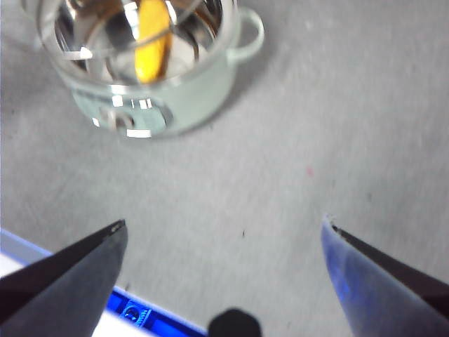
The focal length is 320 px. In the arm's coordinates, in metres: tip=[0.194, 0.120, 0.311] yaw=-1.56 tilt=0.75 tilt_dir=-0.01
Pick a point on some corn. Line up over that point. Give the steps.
Corn: at (149, 62)
Going straight down, the gripper lands at: (221, 272)
Error right in the image ≈ -0.104 m
Error up in the image ≈ 0.265 m
Image right, in the arm's axes = (cos(yaw), sin(yaw)) = (cos(-1.56), sin(-1.56)) = (0.011, -1.000)
Image up, in the arm's axes = (-sin(yaw), cos(yaw)) = (1.000, 0.011)
Move = error right · image right + error up · image up = -0.104 · (0.011, -1.000) + 0.265 · (1.000, 0.011) = (0.264, 0.107) m
New position = tip + move = (0.194, 0.120) + (0.264, 0.107) = (0.458, 0.227) m
Distance to move = √(0.264² + 0.107²) = 0.285 m
Lined up before moving (within 0.02 m)? 0.285 ≥ 0.02, so no
